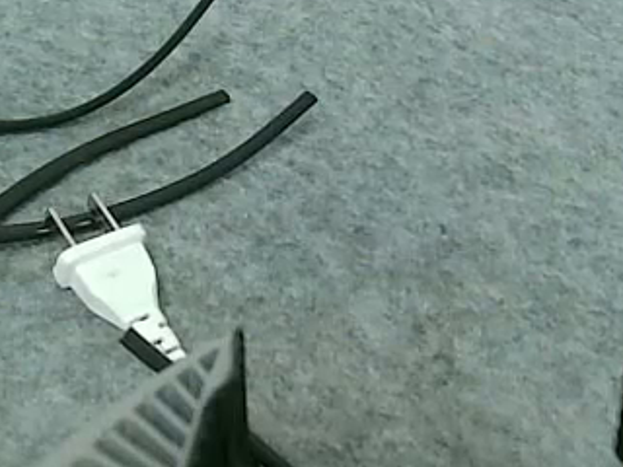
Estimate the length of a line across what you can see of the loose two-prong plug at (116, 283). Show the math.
Actual span ≈ 1.7 cm
Edge pixels: (78, 296), (154, 271)
Span in pixels = √((154 − 78)² + (296 − 271)²) = 80 px
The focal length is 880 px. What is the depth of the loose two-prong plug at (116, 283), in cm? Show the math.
Distance = focal length × actual span / span in pixels = 880 × 1.7 / 80 = 18.7 cm
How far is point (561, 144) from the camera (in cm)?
28.1
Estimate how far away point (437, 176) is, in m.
0.25
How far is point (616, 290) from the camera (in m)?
0.25
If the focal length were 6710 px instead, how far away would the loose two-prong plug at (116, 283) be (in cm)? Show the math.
Distance = focal length × actual span / span in pixels = 6710 × 1.7 / 80 = 142.6 cm
